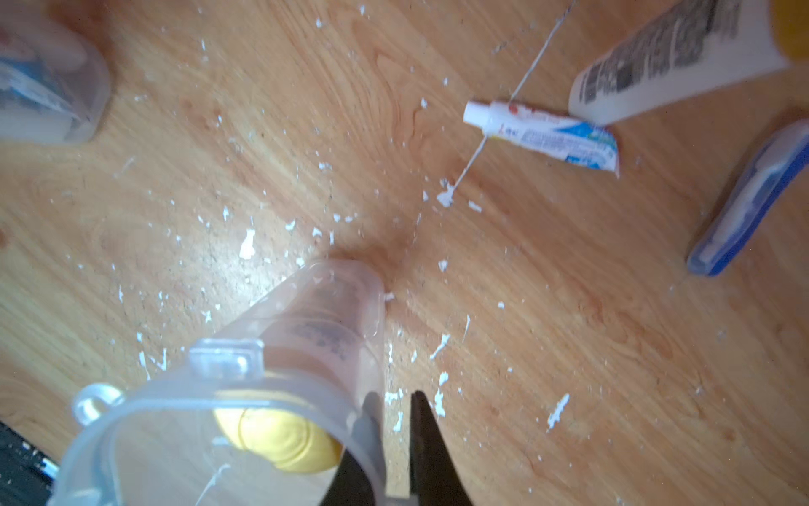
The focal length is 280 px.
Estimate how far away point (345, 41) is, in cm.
17.9
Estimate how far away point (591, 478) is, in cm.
22.2
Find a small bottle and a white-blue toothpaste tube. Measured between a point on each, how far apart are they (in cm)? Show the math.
Small bottle: at (714, 43), depth ≈ 10.0 cm
White-blue toothpaste tube: at (569, 139), depth ≈ 17.2 cm
Gap across the image ≈ 1.0 cm
Depth gap = 17.2 − 10.0 = 7.2 cm
Distance = √(gap across the image² + depth gap²) = √(1.0² + 7.2²) = 7.3 cm
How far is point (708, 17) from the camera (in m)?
0.101
